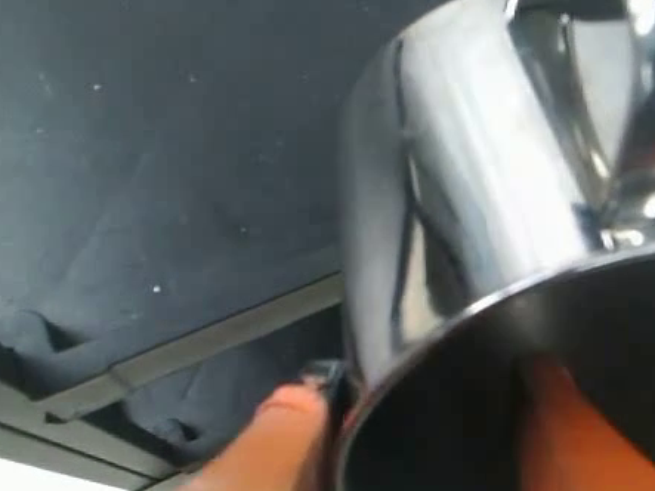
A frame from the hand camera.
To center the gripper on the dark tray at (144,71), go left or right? To reach the dark tray at (144,71), the hand has to go left.
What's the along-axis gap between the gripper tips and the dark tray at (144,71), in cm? The remaining forward travel before the fingers are even with the dark tray at (144,71) is 10.1 centimeters.
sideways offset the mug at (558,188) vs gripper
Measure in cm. Relative to the jaws, the side-to-side position of the mug at (558,188) is 1.4 centimeters to the right.
